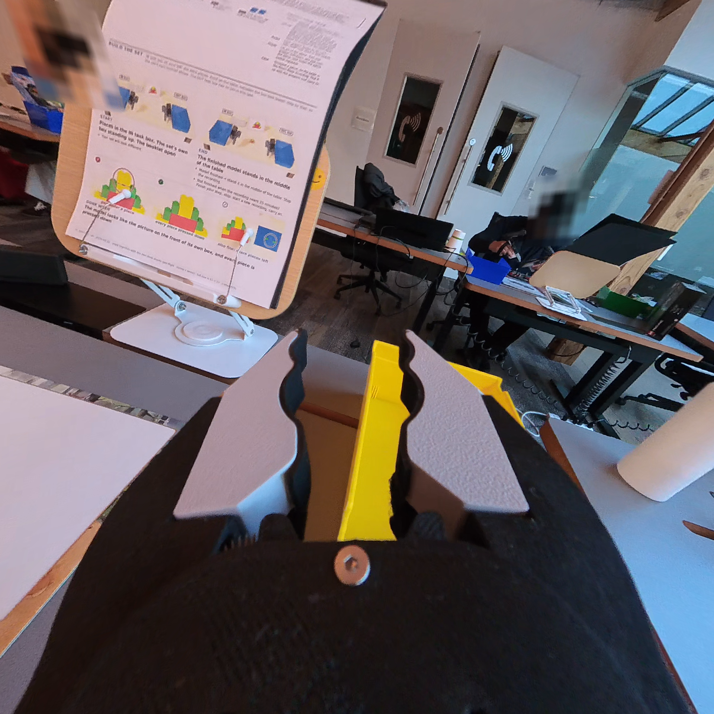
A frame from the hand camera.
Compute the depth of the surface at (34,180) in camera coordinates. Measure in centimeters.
223.4 cm
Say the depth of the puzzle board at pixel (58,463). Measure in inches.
11.7 in
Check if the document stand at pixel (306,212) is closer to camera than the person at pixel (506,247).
yes
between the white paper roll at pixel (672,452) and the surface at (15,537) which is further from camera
the white paper roll at pixel (672,452)
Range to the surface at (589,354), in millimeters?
3056 mm
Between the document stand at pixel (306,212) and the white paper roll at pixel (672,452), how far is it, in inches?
23.8 in
